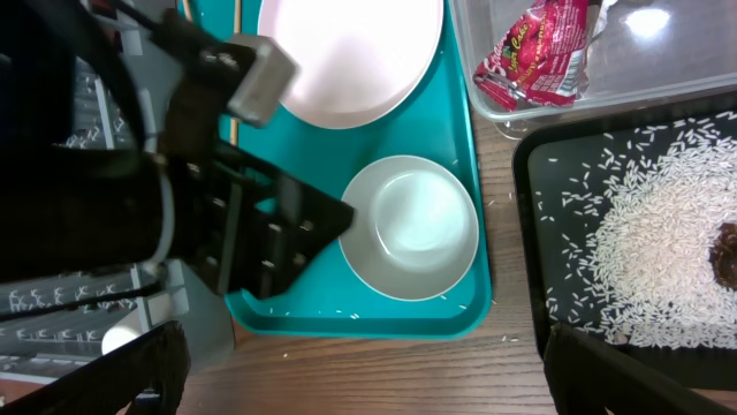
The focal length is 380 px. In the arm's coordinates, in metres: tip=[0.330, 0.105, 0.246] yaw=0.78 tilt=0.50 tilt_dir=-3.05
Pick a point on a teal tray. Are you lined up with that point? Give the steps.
Teal tray: pixel (423, 130)
Going straight down, the gripper lands at: (475, 218)
Gap right in the image: about -0.051 m
Gap up in the image: about 0.073 m
Image right, in the arm's axes = (cos(yaw), sin(yaw)) = (cos(0.78), sin(0.78)) = (0.711, 0.703)
Image up, in the arm's axes = (-sin(yaw), cos(yaw)) = (-0.703, 0.711)
Move = gap right * image right + gap up * image up = -0.051 * (0.711, 0.703) + 0.073 * (-0.703, 0.711) = (-0.088, 0.016) m
Goal = tip + move = (0.330, 0.105) + (-0.088, 0.016) = (0.242, 0.121) m
Distance to move = sqrt((-0.088)^2 + 0.016^2) = 0.089 m
Lined up (within 0.02 m)? 0.089 >= 0.02, so no
